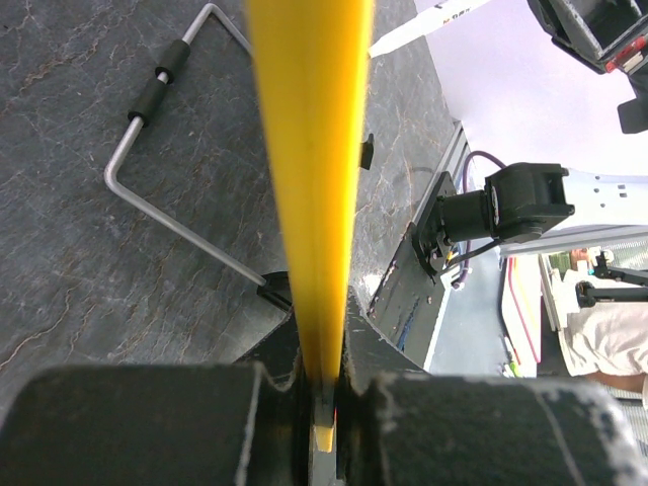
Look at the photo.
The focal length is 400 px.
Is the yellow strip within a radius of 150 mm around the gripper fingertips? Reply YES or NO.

YES

